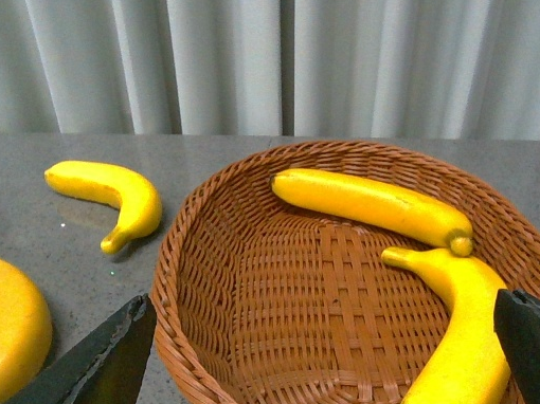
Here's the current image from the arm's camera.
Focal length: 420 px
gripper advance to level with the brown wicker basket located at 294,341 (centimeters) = 12
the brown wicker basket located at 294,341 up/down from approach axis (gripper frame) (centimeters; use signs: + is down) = 15
